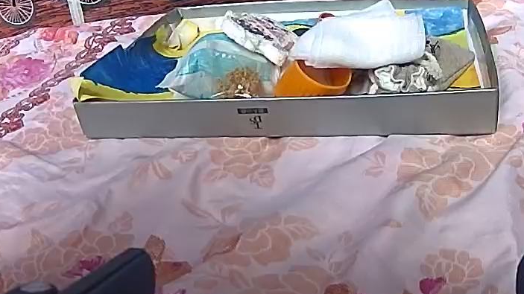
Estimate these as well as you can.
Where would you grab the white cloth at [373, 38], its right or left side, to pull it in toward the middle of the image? Left.
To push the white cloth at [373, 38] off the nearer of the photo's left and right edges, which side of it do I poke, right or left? Left.
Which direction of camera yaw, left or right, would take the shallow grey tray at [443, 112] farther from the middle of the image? Left.
